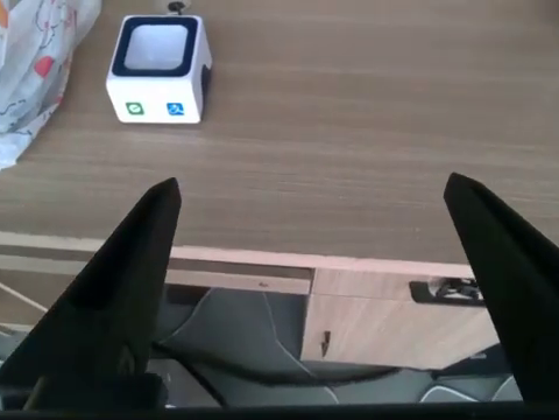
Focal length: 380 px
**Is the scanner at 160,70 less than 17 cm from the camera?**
no

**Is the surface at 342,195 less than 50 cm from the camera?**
yes

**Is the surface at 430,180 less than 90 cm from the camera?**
yes

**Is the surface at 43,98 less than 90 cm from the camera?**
yes

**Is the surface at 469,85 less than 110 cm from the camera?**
yes

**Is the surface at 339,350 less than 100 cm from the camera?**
yes

